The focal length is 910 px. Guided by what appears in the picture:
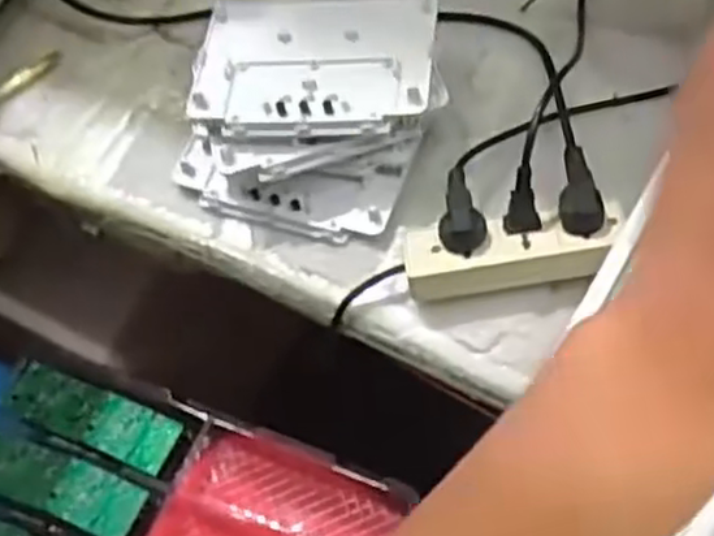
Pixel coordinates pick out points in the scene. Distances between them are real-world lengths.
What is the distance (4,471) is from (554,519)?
89.0cm

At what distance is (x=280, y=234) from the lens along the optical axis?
0.74 meters

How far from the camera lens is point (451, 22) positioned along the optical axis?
787 mm

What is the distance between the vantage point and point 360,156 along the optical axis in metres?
0.71

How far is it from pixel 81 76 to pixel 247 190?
0.636 ft

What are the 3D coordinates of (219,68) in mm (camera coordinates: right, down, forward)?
(-107, -157, 732)

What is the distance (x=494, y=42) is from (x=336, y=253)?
0.23m

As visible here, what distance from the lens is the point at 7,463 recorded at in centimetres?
100.4

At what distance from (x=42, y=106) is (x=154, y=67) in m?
0.10

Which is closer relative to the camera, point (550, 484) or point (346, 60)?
point (550, 484)

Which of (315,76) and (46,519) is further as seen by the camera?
(46,519)

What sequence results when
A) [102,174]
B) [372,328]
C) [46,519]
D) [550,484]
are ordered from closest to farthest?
[550,484] < [372,328] < [102,174] < [46,519]

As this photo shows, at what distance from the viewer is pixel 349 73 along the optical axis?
0.71 m

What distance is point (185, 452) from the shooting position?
0.98m

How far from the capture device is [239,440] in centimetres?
98.3

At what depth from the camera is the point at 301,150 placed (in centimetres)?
70.0

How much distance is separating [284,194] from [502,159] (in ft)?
0.59

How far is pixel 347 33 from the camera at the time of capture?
730mm

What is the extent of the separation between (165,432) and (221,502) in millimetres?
95

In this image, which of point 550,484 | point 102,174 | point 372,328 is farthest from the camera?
point 102,174

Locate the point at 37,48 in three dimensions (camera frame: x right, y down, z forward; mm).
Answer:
(-291, -200, 867)

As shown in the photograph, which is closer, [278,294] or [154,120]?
[278,294]

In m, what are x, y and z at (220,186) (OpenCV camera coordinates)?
(-0.111, -0.066, 0.759)
